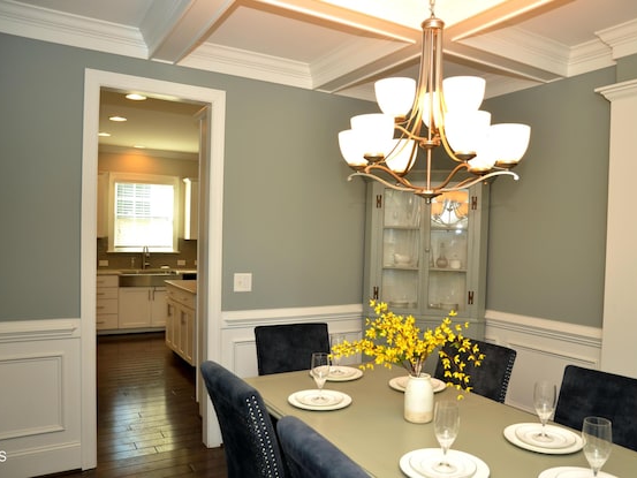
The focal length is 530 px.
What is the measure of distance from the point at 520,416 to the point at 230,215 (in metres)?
2.18

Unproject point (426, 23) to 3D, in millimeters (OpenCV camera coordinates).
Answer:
(433, -860, 2116)

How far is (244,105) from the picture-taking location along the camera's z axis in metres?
3.58

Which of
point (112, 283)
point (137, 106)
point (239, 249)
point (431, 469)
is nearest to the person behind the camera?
point (431, 469)

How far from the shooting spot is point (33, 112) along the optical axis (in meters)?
3.01

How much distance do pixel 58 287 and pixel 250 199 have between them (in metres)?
1.27

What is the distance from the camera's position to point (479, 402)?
2286mm

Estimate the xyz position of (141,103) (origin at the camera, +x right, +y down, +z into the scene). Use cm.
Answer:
(-167, -128, 509)

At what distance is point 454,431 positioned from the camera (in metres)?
1.54

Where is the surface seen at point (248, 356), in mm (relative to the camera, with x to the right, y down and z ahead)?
(-479, 803, 3667)

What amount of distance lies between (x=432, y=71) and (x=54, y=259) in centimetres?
230

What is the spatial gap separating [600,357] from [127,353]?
17.0 ft

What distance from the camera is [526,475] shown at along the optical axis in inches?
61.7

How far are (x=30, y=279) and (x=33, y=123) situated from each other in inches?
33.9

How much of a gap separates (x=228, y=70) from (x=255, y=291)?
4.84 ft

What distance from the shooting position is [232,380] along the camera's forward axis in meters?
1.79

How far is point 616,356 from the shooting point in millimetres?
2961

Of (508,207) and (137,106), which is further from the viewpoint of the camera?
(137,106)

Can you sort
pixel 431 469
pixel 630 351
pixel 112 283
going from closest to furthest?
pixel 431 469, pixel 630 351, pixel 112 283

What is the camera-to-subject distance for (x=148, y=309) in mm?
7545

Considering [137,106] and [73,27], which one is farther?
[137,106]

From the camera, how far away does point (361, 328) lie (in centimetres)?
408

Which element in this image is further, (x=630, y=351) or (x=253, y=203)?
(x=253, y=203)
